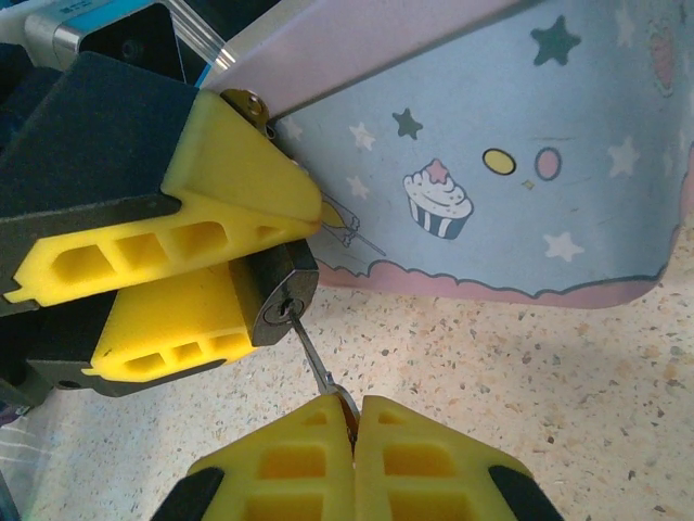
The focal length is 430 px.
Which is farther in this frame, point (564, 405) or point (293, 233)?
point (564, 405)

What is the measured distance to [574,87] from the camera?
0.061 meters

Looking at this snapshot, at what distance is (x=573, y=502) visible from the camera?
0.394ft

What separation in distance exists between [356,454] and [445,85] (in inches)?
2.49

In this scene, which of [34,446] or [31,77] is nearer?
[31,77]

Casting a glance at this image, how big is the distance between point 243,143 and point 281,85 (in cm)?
1.6

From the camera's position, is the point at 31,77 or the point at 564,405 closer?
the point at 31,77

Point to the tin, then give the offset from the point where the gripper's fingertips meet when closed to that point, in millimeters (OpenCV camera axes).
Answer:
[488,163], offset (24, -53, -16)

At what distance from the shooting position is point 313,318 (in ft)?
0.767

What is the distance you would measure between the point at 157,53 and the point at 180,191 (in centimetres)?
10.8

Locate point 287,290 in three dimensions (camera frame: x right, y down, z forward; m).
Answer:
(-0.015, 0.006, 0.104)

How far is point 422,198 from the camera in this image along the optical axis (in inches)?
3.64

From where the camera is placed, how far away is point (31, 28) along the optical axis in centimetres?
12.7

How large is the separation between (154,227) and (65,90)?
1.45 inches

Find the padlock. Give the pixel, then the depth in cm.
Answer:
(277, 309), 10.8 cm

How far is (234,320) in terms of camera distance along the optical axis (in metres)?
0.114

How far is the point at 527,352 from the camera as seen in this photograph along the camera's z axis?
149 mm

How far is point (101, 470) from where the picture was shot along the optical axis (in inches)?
12.07

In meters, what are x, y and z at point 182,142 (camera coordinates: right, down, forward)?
(-0.034, -0.025, 0.087)
